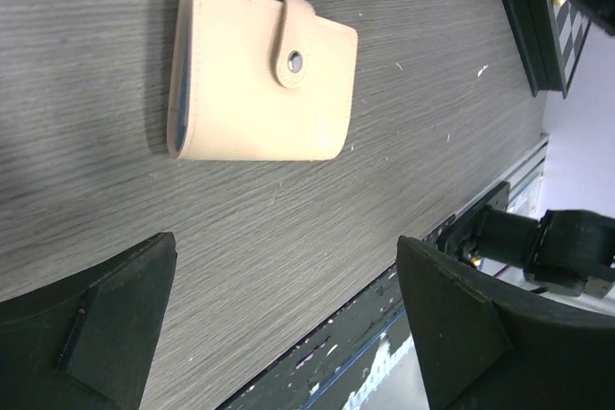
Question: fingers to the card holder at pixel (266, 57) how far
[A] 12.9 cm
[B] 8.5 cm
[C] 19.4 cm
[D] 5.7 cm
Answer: [B]

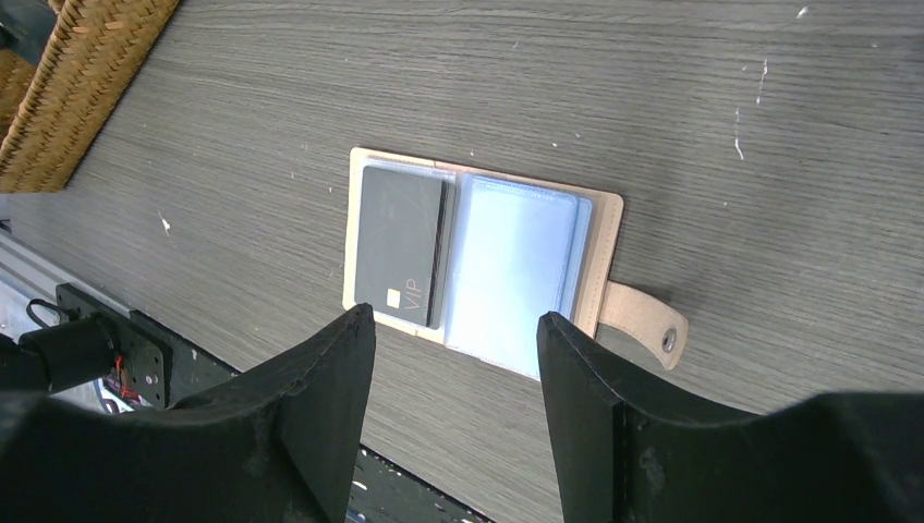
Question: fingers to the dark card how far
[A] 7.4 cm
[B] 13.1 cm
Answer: [B]

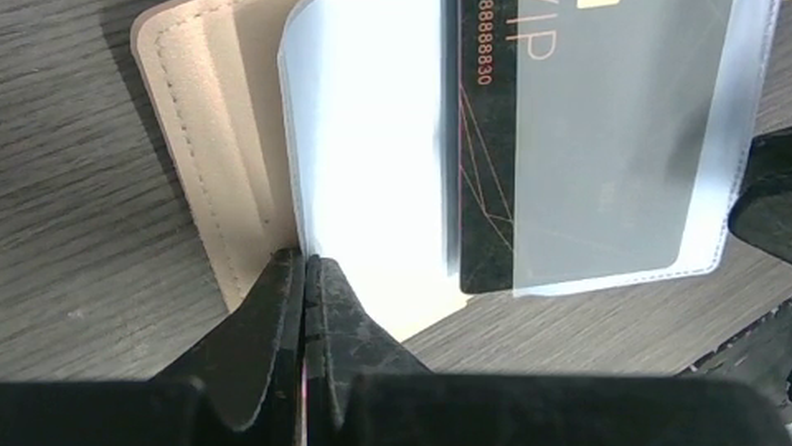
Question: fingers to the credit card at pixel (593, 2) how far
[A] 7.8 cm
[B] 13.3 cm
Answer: [A]

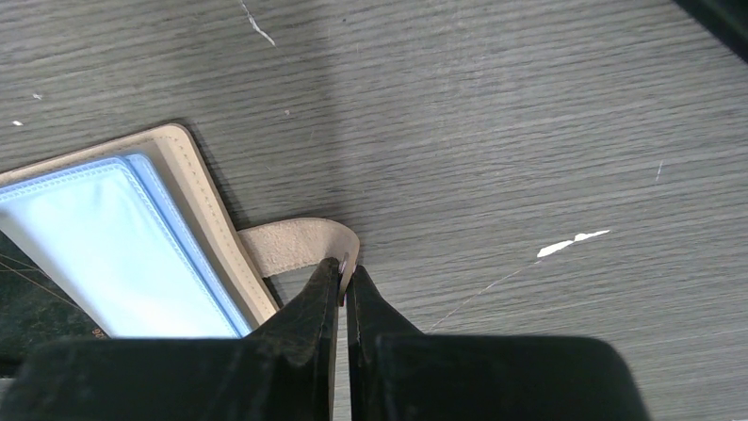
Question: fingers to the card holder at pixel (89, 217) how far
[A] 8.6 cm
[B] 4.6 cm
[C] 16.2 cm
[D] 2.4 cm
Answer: [A]

